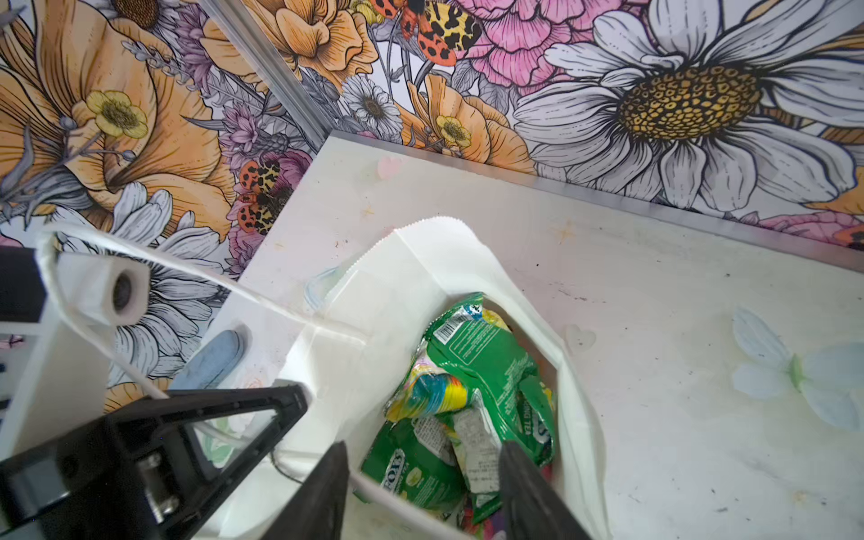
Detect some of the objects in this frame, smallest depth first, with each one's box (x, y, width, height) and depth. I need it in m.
white tote bag: [277, 217, 333, 323], 0.208 m
green snack bag: [421, 293, 135, 230], 0.226 m
green snack bag: [361, 417, 106, 103], 0.277 m

